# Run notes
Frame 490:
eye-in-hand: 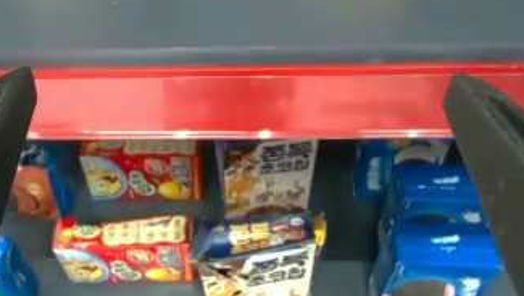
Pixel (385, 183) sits 671 mm from the camera.
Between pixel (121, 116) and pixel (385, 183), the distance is 459 mm.
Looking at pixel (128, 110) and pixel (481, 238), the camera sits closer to pixel (128, 110).
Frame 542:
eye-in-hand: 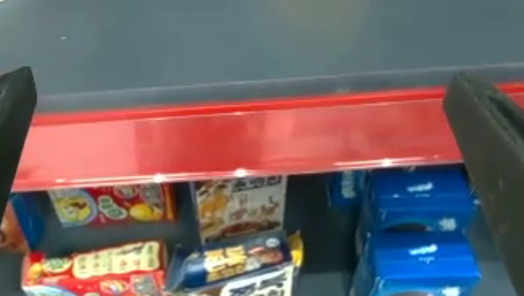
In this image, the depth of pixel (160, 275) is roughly 545 mm.
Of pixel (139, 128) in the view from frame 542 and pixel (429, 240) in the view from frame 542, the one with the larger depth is pixel (429, 240) in the view from frame 542.
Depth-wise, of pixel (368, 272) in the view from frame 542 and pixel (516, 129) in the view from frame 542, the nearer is pixel (516, 129) in the view from frame 542.
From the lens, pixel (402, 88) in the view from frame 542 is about 273 mm away.
